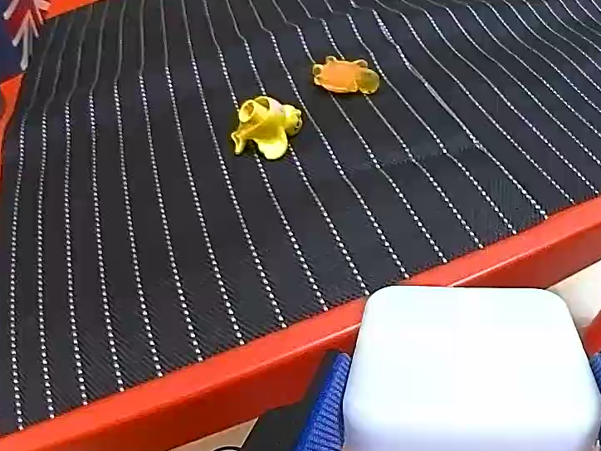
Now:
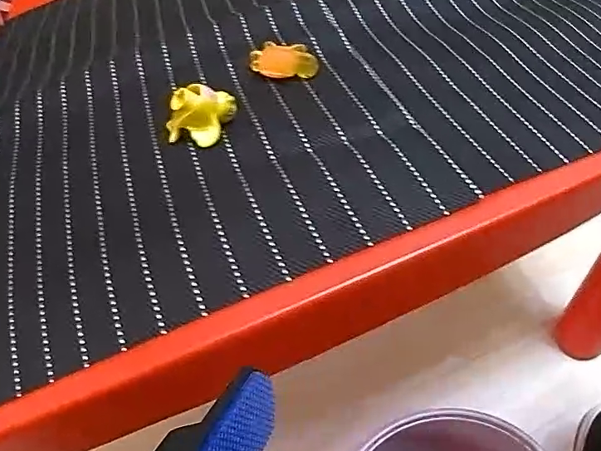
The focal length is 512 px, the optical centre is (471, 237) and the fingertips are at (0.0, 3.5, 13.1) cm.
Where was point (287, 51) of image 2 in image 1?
[348, 66]
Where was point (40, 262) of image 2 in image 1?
[102, 270]
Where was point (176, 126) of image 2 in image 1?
[242, 137]
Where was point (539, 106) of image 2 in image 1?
[593, 129]
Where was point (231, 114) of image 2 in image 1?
[297, 127]
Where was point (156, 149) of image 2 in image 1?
[220, 160]
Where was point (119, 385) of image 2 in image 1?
[197, 395]
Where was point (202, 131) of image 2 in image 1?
[269, 143]
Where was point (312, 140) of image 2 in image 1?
[380, 157]
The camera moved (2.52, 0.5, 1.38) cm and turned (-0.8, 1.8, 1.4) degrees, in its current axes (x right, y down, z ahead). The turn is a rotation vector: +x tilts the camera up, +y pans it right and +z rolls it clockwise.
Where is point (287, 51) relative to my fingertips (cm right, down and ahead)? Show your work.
In image 1: (348, 66)
Lens distortion: too large to triangulate
Depth by eye ≈ 29.2 cm
Right of the camera ≈ -11.6 cm
Down from the camera ≈ -11.7 cm
From the fingertips = (right, down, depth) - fingertips = (-11.6, -11.7, 29.2) - (0.0, 3.5, 13.1) = (-11.6, -15.2, 16.1) cm
Between the fingers? no
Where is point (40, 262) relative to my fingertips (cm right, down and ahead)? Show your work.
In image 1: (102, 270)
Lens distortion: too large to triangulate
Depth by eye ≈ 18.6 cm
Right of the camera ≈ -21.4 cm
Down from the camera ≈ 1.3 cm
From the fingertips = (right, down, depth) - fingertips = (-21.4, 1.3, 18.6) - (0.0, 3.5, 13.1) = (-21.4, -2.2, 5.5) cm
Between the fingers? no
